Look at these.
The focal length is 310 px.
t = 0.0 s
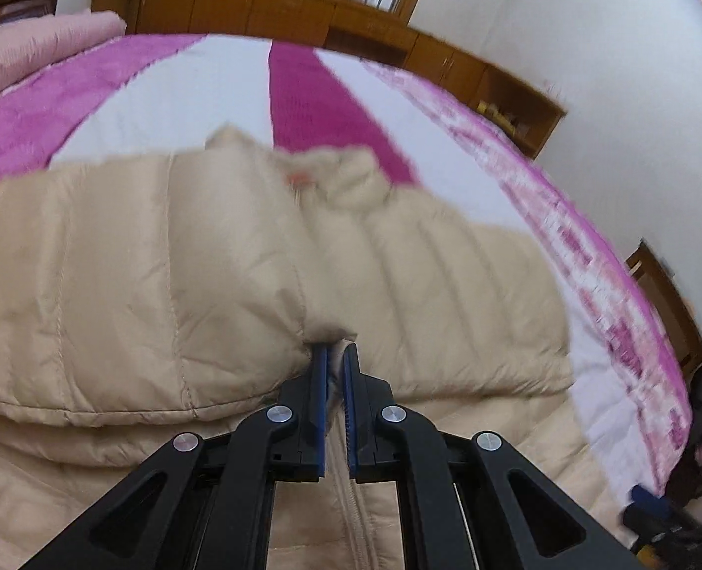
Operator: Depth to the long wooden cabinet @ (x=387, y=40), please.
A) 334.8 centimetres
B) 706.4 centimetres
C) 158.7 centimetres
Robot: C
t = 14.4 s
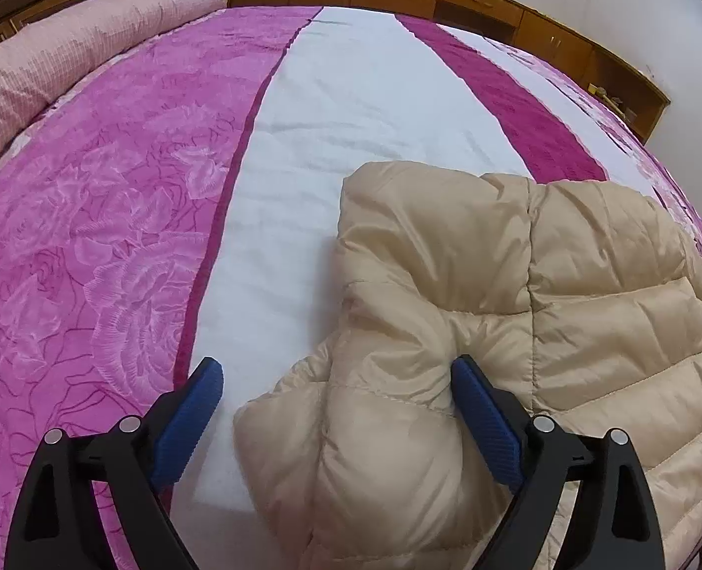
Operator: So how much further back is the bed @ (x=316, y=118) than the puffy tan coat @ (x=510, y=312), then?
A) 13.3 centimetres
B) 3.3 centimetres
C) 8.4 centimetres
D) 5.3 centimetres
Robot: A
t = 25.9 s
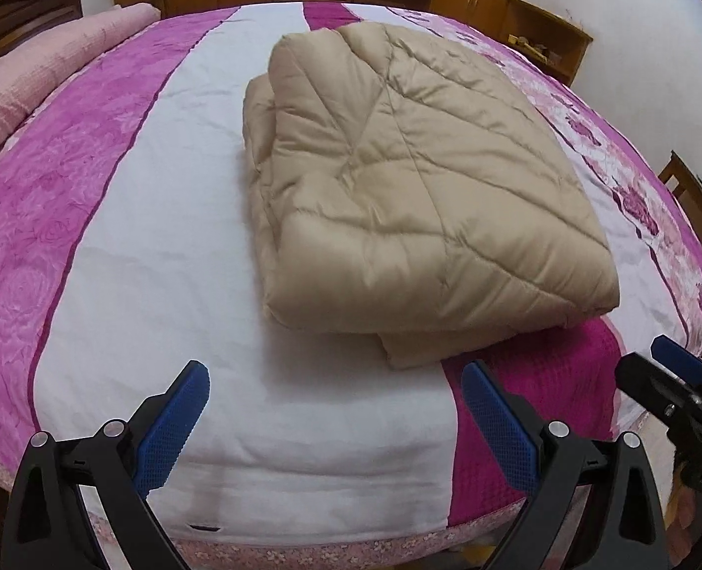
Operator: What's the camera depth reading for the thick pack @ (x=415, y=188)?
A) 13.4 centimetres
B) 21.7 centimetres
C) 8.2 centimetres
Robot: A
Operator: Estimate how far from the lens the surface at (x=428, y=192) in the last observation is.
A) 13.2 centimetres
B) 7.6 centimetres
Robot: A
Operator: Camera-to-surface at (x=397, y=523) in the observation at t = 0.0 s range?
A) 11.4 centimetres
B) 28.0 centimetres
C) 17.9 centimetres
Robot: A
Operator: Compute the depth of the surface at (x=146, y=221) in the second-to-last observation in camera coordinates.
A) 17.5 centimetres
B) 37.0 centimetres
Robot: A
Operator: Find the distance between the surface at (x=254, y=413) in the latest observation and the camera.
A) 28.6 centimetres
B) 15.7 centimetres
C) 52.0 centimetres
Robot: B
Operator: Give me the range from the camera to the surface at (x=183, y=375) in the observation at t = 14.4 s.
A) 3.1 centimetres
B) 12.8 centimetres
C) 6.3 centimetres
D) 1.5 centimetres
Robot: B
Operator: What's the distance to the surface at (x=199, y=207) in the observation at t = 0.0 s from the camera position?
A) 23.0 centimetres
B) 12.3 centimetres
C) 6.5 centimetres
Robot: B
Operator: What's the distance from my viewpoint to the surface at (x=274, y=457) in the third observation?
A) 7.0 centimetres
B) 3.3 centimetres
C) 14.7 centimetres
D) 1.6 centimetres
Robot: C
